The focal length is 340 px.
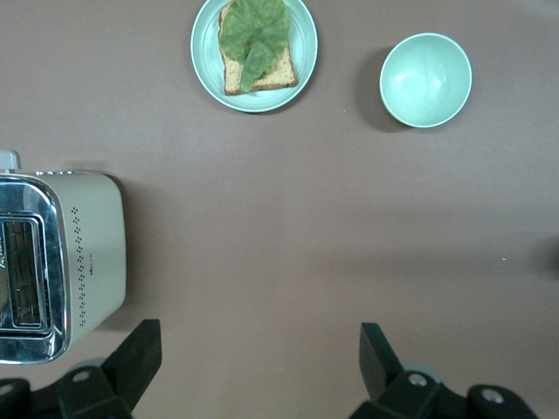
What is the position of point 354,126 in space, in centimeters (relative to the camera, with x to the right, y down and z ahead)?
(12.0, -14.5, 56.2)

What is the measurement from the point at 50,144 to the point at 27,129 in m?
0.045

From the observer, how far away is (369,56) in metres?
0.546

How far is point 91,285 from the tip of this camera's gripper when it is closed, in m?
0.414

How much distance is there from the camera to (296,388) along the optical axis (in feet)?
2.066

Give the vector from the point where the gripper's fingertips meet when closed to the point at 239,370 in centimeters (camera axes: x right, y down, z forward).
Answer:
(-6.9, 23.1, 46.4)

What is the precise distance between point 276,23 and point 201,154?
237 mm

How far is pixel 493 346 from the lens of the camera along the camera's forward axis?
1.995 feet

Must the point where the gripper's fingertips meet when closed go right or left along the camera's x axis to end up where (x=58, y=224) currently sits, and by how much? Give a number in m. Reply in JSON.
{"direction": "left", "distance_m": 0.266}

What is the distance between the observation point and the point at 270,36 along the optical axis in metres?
0.516

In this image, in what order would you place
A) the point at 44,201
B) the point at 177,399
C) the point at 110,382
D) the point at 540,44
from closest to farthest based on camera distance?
the point at 110,382 < the point at 44,201 < the point at 540,44 < the point at 177,399

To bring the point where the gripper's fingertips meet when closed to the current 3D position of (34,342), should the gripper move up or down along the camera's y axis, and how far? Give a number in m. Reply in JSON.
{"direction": "down", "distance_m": 0.108}

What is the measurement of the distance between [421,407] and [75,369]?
105mm

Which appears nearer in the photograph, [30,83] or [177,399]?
[30,83]

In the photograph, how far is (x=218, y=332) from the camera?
2.030ft

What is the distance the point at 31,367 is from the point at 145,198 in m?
0.402

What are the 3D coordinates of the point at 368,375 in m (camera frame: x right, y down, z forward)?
(0.034, 0.065, 0.135)

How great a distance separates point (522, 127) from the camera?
55.4cm

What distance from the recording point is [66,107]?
1.867ft

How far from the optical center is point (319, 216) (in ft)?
1.917

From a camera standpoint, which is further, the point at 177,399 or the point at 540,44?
the point at 177,399

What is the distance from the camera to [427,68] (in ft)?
1.744

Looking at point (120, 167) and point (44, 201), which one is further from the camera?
point (120, 167)

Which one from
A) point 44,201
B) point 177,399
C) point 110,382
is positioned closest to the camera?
point 110,382

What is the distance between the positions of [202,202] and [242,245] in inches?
4.01

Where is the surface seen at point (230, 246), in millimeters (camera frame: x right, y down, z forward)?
(-92, 59, 596)

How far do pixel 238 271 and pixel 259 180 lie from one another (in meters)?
0.166
